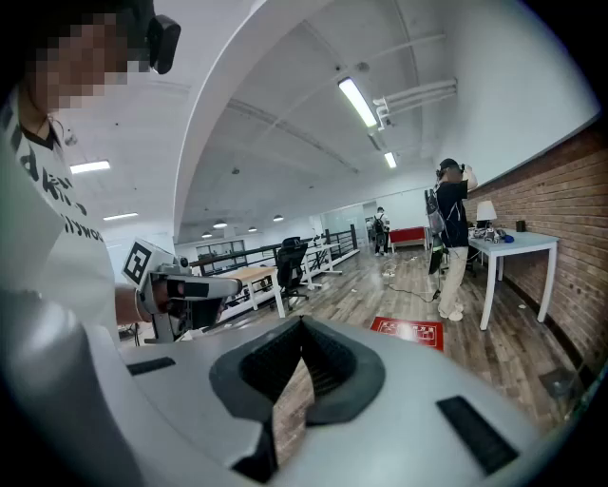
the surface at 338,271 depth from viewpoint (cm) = 351.1
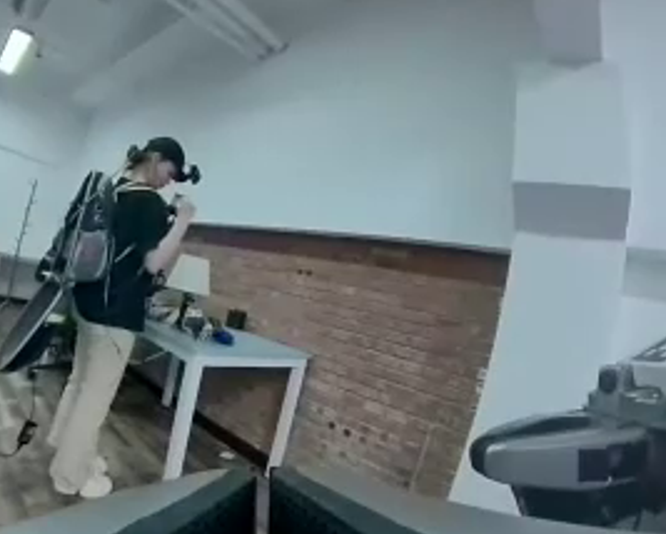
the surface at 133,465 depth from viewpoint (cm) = 159.2
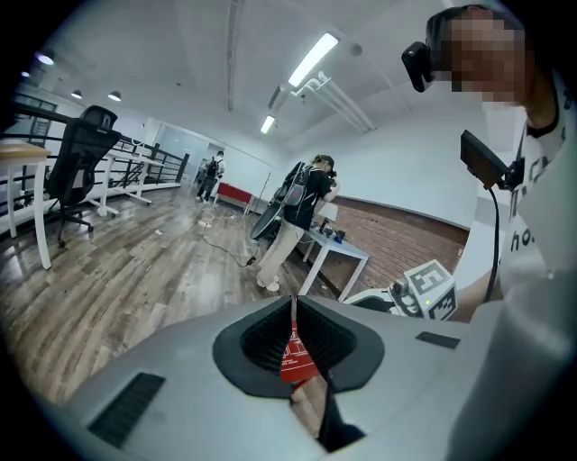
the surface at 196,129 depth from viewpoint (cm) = 357.0
